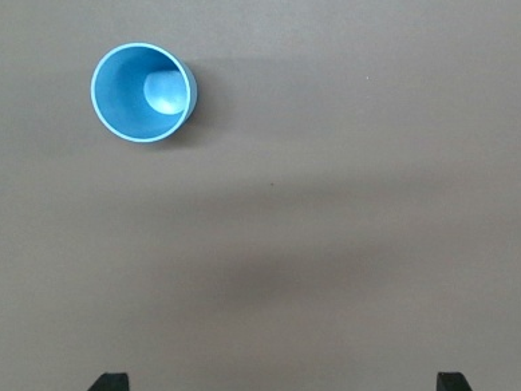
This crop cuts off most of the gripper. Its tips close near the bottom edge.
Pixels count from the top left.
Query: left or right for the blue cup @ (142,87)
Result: left
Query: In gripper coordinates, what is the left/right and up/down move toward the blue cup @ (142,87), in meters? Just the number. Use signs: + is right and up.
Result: (-0.163, 0.130)
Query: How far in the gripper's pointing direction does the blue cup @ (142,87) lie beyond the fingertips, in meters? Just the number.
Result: 0.358
